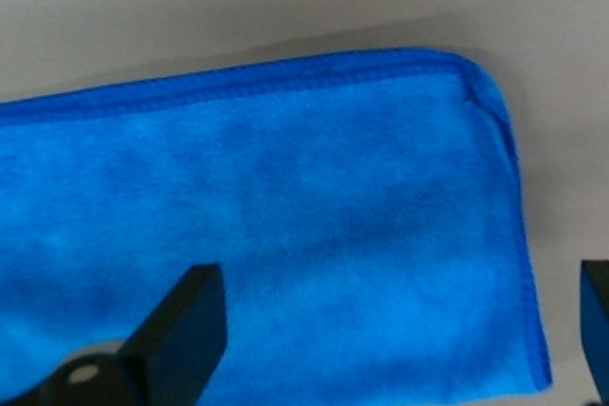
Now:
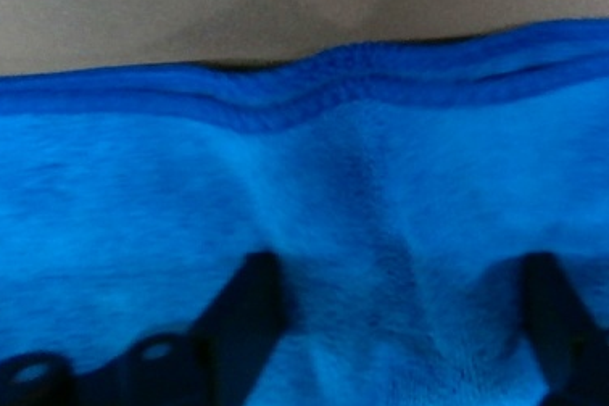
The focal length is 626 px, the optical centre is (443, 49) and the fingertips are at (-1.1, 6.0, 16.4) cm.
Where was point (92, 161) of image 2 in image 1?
[34, 153]
